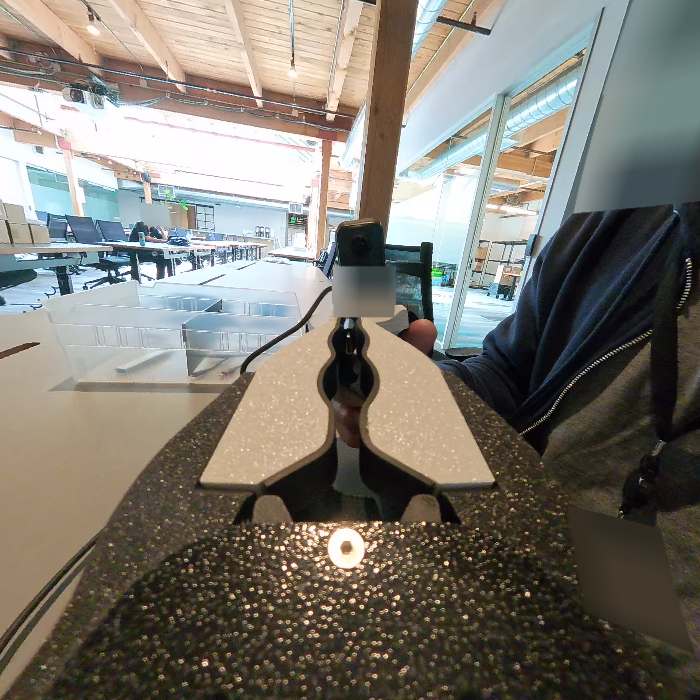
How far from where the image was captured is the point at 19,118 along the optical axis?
4803 millimetres

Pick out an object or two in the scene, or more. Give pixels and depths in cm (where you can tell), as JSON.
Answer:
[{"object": "dark zip jacket", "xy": [587, 322], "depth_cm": 29.2}, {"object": "clear plastic divider bin", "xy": [170, 333]}]

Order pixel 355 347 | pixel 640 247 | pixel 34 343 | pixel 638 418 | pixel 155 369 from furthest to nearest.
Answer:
pixel 34 343 > pixel 155 369 > pixel 640 247 > pixel 638 418 > pixel 355 347

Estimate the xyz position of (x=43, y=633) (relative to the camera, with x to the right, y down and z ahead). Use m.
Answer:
(-0.149, 0.138, 0.143)

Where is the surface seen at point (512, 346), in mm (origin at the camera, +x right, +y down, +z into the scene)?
(219, -5, 396)

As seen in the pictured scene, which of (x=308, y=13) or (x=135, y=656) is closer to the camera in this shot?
(x=135, y=656)

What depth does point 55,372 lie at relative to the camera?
0.39m

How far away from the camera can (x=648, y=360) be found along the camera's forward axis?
24.8 centimetres

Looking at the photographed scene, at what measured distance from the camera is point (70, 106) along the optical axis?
4.74 metres

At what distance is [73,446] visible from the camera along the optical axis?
26.5 centimetres

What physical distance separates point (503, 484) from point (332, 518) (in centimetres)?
19.4

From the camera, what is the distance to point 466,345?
11.410 feet

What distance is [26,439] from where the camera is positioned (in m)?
0.27

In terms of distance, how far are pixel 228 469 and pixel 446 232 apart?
12.625 feet

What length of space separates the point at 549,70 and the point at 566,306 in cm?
296.2

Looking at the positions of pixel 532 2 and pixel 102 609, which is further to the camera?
pixel 532 2

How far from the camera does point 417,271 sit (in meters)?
1.05

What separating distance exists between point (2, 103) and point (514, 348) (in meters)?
8.10
